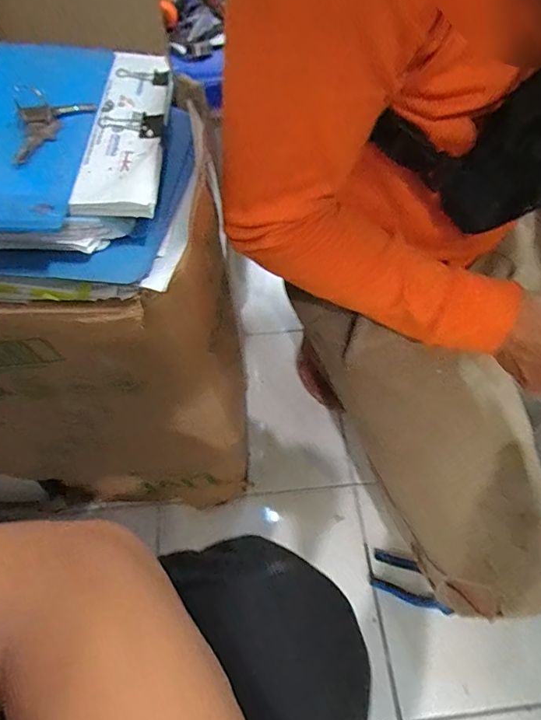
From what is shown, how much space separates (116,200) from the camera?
33.3 cm

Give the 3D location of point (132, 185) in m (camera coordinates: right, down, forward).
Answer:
(-0.101, -0.128, 0.347)

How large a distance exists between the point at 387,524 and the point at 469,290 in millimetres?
443

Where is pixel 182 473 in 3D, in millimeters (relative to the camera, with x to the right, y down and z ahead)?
(-117, 151, 630)

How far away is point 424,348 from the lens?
1.648 ft

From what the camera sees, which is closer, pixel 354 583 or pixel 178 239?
pixel 178 239

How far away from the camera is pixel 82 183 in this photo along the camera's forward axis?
0.341 meters

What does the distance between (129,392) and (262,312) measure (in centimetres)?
50.8

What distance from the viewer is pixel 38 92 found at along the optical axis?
35.2cm

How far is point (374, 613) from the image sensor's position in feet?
2.114

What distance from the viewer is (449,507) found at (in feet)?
1.638

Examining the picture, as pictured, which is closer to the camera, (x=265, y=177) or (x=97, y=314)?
(x=97, y=314)

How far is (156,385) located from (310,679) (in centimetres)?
28.4

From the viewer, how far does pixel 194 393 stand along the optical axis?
1.573 feet

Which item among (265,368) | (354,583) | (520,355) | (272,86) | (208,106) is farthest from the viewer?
(265,368)

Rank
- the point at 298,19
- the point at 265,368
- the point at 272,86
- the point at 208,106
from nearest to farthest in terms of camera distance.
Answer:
the point at 298,19 < the point at 272,86 < the point at 208,106 < the point at 265,368

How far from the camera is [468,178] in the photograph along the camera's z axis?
401 millimetres

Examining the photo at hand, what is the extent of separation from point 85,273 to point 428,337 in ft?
1.002

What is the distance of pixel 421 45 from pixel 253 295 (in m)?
0.620

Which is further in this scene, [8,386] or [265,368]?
[265,368]

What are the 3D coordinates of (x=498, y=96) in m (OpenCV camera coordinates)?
(0.183, -0.212, 0.378)

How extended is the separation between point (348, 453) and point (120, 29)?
0.620m

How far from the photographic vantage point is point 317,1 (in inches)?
11.21
